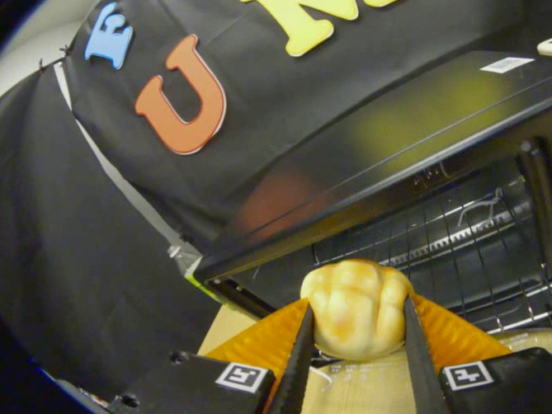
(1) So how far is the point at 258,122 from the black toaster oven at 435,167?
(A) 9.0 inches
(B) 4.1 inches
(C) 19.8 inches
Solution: C
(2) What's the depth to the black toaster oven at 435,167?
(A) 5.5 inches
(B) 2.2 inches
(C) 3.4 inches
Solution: C
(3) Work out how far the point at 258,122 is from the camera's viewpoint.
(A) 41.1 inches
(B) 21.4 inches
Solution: B
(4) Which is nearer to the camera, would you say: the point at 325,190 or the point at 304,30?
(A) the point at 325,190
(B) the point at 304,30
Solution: A
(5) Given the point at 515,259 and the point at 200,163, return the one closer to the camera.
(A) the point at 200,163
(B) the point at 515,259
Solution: B
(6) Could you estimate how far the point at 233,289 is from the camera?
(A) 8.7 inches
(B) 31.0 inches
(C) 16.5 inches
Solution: A
